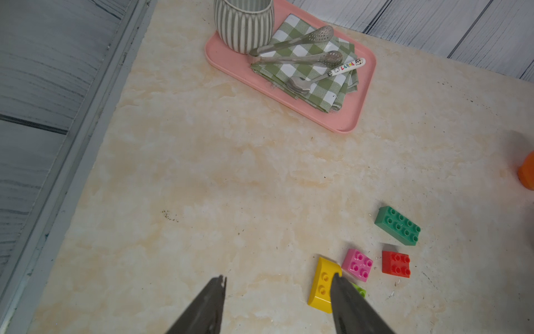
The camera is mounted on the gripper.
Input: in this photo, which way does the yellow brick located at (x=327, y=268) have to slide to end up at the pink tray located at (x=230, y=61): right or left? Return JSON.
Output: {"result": "left"}
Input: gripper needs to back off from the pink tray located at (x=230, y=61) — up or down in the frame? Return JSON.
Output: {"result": "down"}
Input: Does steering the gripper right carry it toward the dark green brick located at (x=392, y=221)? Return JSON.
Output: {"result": true}
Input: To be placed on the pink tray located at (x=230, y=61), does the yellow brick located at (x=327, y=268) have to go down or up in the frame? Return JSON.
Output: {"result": "up"}
